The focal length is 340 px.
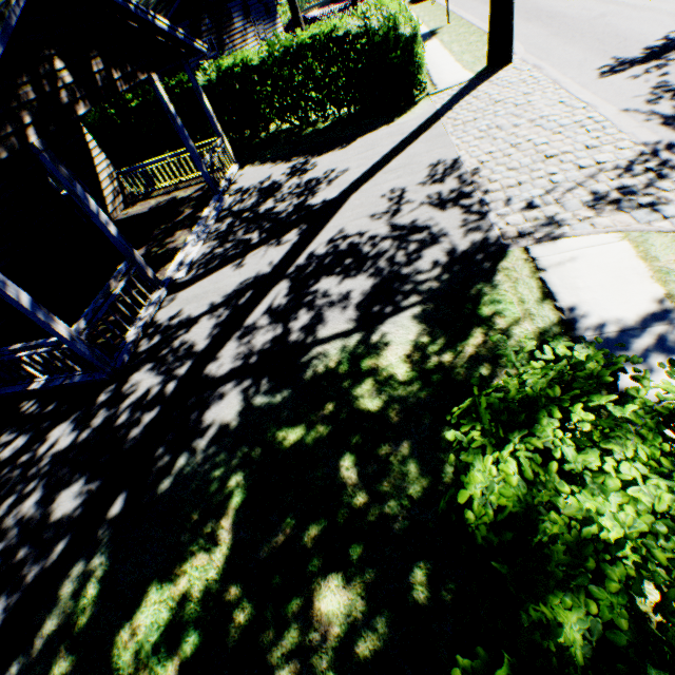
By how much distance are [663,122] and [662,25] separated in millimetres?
7155

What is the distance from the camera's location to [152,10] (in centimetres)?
1861

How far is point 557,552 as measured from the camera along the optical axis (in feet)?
4.75

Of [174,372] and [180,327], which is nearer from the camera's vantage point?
[174,372]

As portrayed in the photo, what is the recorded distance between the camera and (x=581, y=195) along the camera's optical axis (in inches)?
247

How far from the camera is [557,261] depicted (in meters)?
5.37

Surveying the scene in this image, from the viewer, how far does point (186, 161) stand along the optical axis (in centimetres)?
1650

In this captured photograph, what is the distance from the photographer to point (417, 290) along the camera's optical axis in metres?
5.97

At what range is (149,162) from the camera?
1344 centimetres

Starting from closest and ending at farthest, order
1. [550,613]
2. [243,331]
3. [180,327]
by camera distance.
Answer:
[550,613], [243,331], [180,327]

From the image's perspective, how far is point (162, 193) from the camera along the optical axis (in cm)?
1378

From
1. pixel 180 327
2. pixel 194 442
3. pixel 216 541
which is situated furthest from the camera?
pixel 180 327

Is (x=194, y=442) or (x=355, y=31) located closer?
(x=194, y=442)

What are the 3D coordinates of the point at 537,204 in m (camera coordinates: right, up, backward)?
(3.86, 2.58, -6.52)

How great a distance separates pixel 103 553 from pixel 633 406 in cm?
584

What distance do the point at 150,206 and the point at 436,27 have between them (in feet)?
65.0

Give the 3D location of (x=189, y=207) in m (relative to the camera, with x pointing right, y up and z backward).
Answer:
(-5.19, 4.56, -11.81)

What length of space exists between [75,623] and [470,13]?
99.8 feet

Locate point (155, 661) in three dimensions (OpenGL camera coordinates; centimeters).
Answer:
(-188, -334, -348)

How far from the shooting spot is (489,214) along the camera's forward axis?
6.79 meters

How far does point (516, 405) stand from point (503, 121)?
10167 mm

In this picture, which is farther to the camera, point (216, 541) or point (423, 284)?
point (423, 284)

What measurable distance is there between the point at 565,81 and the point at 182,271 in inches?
481
